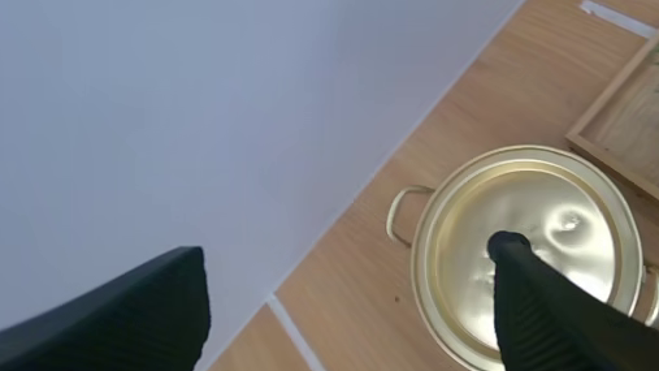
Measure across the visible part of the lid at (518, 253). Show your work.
Actual size ≈ 18.5 cm
Edge pixels: (419, 305), (623, 199)
Size in the image = √((623 − 419)² + (305 − 199)²) = 230 px
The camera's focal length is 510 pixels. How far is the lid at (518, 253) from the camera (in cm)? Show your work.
Distance from the camera = focal length × actual size ÷ size in the image = 510 × 18.5 ÷ 230 = 41.0 cm
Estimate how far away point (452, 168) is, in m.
0.56
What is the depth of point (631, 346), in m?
0.07
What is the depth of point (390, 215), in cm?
56.6
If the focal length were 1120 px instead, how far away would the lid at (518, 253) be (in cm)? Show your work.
Distance from the camera = focal length × actual size ÷ size in the image = 1120 × 18.5 ÷ 230 = 90.1 cm
